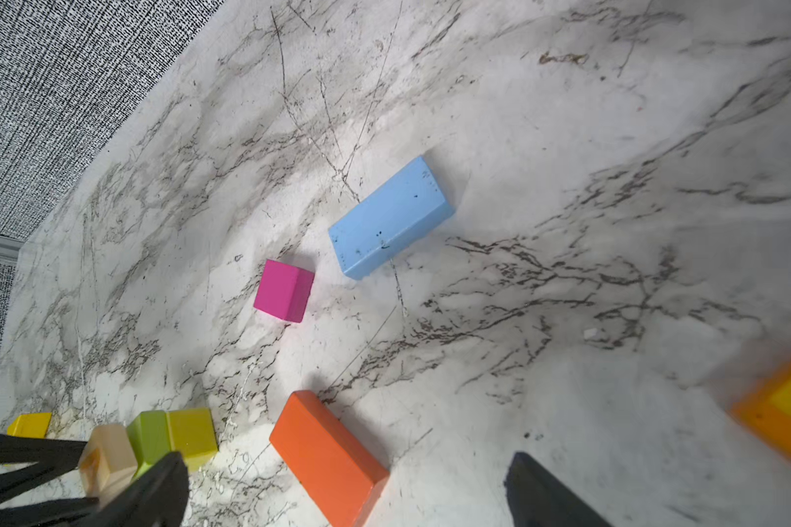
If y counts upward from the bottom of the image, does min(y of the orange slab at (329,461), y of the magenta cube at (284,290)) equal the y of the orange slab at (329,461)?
yes
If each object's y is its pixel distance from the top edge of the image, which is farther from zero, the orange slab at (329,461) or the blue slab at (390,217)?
the orange slab
